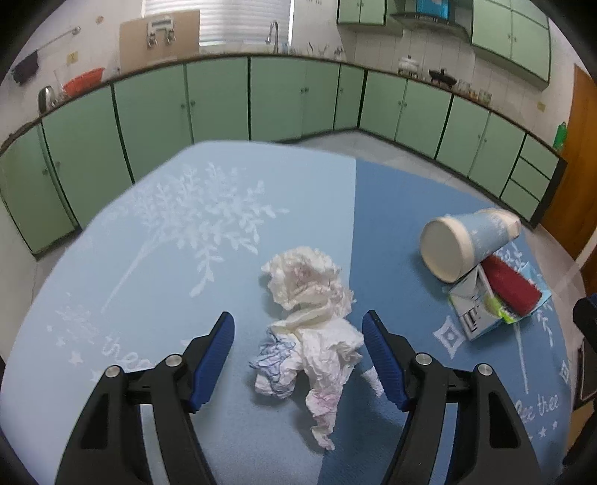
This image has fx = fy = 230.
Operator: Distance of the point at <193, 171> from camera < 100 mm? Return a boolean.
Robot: false
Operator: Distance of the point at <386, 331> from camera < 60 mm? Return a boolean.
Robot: false
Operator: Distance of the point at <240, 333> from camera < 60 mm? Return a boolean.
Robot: false
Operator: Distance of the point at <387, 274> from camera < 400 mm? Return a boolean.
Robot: true
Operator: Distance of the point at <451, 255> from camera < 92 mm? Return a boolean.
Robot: false
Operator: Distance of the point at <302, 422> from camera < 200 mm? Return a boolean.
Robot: true
